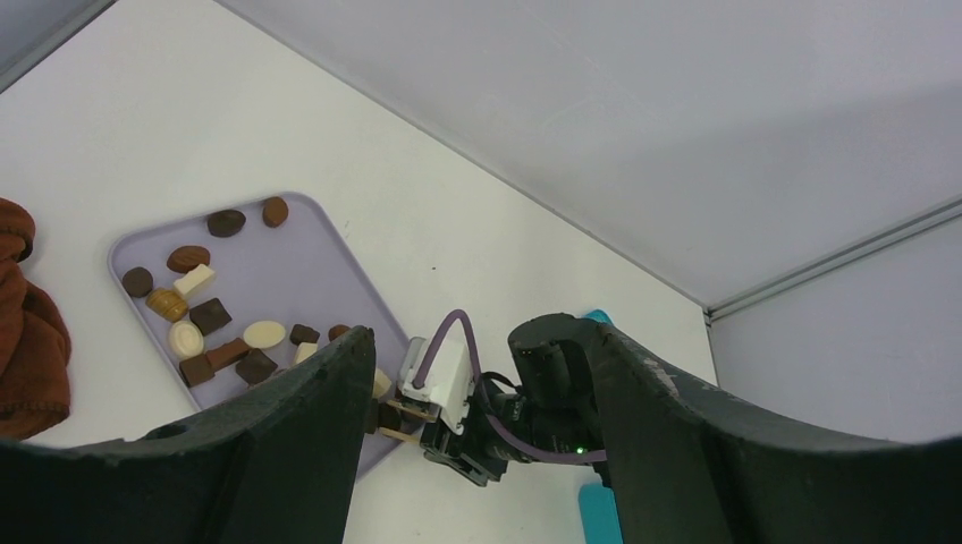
Please find the distance between the lavender tray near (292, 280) and the gripper's fingertips. In cm, please. Spell it out.
Forty-three centimetres.
left or right of the jaws: the chocolate near (225, 221)
Left.
how far do I still have to push forward to be even with the chocolate near (225, 221)
In cm, please. Spell it out.
Twenty-seven centimetres.
